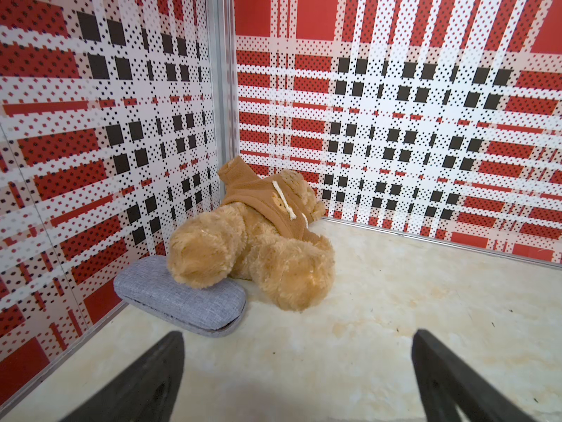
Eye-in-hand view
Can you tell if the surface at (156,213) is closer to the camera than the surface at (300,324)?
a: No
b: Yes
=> a
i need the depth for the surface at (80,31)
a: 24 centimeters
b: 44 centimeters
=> a
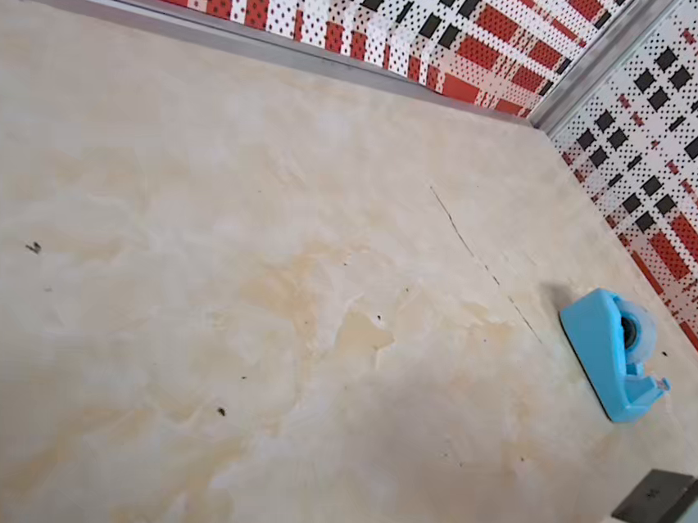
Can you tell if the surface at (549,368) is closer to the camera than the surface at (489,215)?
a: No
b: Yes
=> b
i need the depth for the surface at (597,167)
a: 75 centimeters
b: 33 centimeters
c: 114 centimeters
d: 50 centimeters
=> a
